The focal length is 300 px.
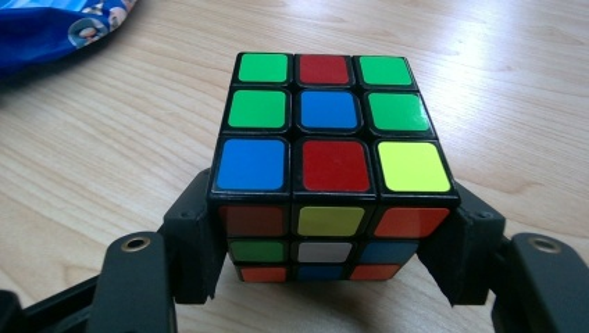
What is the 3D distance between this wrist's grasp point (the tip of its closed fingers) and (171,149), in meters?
0.076

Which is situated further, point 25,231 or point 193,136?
point 193,136

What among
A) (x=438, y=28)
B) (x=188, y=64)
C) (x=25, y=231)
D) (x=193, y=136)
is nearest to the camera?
(x=25, y=231)

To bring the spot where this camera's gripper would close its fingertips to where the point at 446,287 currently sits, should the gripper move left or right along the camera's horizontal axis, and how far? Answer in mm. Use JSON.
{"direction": "right", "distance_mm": 27}

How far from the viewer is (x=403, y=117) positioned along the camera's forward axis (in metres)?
0.073

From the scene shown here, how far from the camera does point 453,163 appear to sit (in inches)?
5.77

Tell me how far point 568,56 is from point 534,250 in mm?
230

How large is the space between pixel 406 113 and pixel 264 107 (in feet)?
0.114

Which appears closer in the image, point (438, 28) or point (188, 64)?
point (188, 64)

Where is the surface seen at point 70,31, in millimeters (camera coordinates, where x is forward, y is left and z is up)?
(169, 126, 77)

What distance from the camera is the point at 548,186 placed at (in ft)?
0.458

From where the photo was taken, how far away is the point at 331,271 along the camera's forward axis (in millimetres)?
88

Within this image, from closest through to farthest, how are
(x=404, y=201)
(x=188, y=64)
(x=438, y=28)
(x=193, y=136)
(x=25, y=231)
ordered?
(x=404, y=201) → (x=25, y=231) → (x=193, y=136) → (x=188, y=64) → (x=438, y=28)

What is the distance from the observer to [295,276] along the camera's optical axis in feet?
0.330

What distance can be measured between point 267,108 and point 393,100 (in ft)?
0.105

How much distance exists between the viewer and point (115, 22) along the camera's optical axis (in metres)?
0.194

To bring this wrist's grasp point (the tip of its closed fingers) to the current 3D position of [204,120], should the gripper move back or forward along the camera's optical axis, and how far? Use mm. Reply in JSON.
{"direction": "forward", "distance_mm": 45}

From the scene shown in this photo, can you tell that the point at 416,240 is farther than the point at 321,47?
No

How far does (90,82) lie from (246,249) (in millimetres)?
160

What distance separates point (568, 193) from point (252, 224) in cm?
15.4

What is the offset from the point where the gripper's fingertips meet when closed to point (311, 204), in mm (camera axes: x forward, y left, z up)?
(-53, 5, -1)

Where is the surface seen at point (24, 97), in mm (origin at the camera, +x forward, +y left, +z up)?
(163, 147, 37)

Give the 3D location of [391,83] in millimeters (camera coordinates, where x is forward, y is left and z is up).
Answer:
(81, -26, 22)

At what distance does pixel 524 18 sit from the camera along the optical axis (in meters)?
0.241

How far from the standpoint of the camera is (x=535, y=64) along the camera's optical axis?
0.662 feet

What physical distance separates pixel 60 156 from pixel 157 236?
0.114 metres

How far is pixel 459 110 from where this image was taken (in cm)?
17.0
